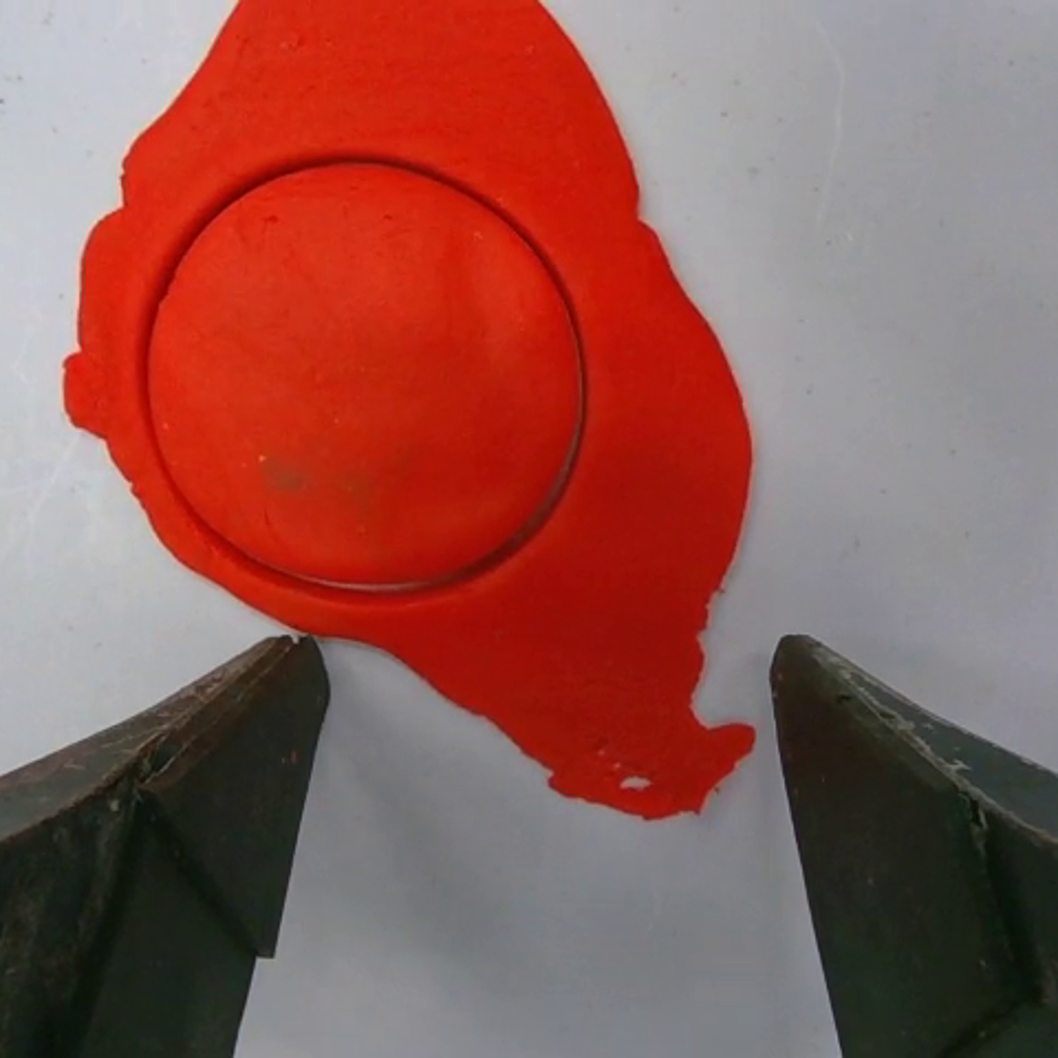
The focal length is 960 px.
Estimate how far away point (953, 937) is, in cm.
8.4
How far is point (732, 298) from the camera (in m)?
0.148
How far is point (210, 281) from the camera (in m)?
0.141
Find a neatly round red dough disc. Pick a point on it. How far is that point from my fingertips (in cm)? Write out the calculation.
Where the fingertips would meet: pixel (537, 667), depth: about 14.9 cm
Neatly round red dough disc: pixel (364, 362), depth: about 14.3 cm
Forward = object depth - fingertip depth = 14.3 - 14.9 = -0.6 cm
Right of the fingertips: about -2.6 cm
Down from the fingertips: about -4.6 cm
Distance = sqrt(forward^2 + right^2 + down^2) = sqrt((-0.6)^2 + (-2.6)^2 + (-4.6)^2) = 5.3 cm
